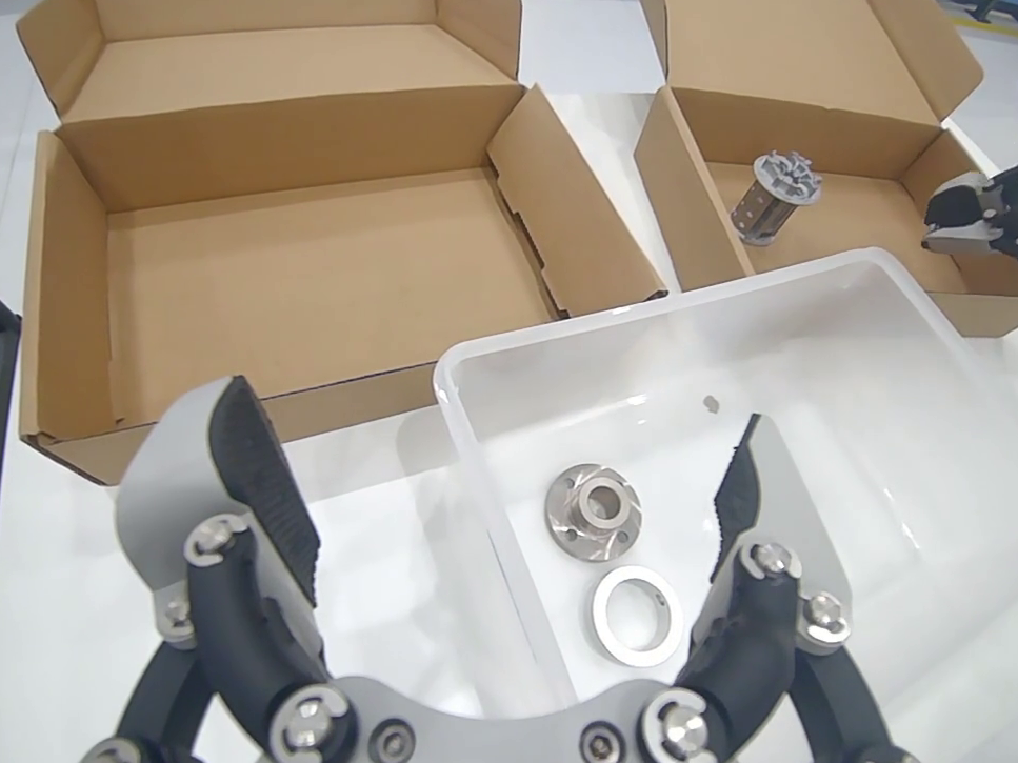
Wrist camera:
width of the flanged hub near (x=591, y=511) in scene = 6 centimeters
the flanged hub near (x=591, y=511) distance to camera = 28 centimeters
